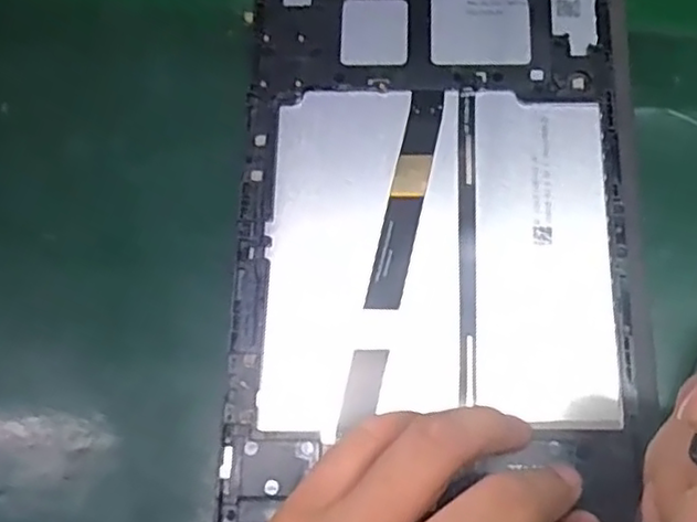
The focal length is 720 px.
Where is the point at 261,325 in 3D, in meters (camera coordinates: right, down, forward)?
(-0.032, 0.024, 0.276)

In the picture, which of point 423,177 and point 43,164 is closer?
point 423,177

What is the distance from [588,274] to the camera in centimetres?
27.0

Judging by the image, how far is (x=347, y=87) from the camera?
30.2 cm

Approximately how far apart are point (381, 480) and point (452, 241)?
10.2 centimetres

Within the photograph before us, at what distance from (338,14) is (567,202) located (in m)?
0.127

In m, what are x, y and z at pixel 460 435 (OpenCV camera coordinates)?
(0.034, 0.052, 0.212)

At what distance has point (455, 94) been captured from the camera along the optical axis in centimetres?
29.4

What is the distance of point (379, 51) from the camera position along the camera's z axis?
30.5 centimetres

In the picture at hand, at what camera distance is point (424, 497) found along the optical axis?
20.6 centimetres

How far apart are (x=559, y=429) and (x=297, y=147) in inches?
5.90

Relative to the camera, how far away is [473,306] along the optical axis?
0.884 ft

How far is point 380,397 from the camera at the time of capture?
0.263 meters

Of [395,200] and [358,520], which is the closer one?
[358,520]

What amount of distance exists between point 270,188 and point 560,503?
161 mm

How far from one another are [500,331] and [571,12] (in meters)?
0.142

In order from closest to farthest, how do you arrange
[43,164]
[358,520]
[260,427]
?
[358,520]
[260,427]
[43,164]

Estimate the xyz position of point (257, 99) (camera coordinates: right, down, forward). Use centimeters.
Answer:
(-3.6, -6.6, 30.5)

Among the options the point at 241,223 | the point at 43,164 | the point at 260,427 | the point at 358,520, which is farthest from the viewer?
the point at 43,164

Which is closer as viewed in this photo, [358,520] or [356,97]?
[358,520]

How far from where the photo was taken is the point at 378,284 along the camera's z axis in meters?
0.275

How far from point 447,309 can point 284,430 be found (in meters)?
0.075

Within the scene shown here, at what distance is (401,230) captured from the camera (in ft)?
0.918
